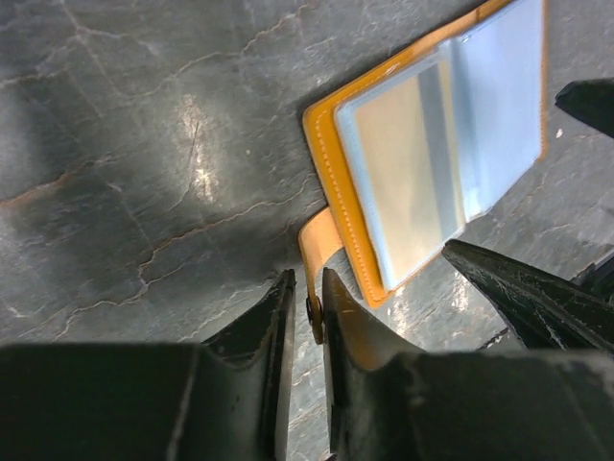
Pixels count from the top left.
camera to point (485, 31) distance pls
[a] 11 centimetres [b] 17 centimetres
b
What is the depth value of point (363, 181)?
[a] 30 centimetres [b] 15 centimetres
b
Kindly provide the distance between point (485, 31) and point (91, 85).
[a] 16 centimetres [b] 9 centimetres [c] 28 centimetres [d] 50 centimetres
a
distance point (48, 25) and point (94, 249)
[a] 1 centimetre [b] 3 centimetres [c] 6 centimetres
c
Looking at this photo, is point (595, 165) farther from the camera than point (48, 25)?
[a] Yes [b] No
a
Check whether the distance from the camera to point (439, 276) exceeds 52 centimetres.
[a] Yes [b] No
b
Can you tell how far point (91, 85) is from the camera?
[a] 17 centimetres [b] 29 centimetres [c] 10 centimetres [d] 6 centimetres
c
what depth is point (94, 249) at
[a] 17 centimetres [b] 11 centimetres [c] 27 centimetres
b
